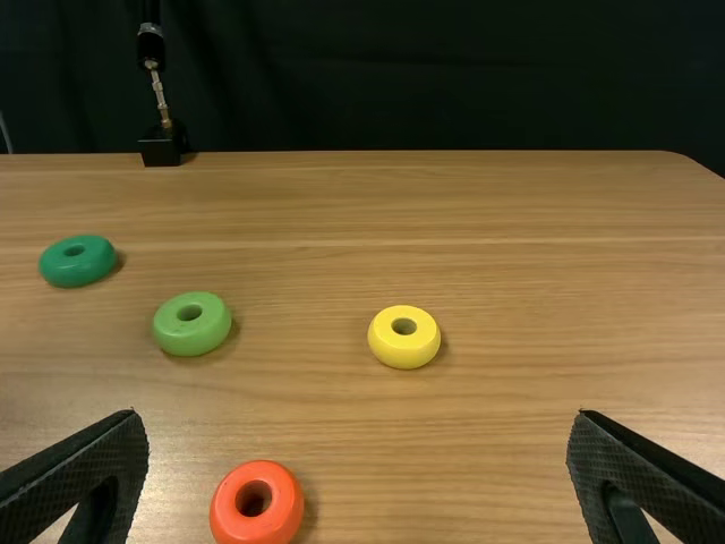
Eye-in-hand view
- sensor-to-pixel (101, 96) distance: 66 centimeters
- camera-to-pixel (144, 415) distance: 26 centimeters
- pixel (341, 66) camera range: 64 centimeters
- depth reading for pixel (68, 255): 37 centimeters
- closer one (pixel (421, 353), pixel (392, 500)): pixel (392, 500)
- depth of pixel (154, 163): 56 centimeters
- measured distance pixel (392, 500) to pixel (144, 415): 16 centimeters
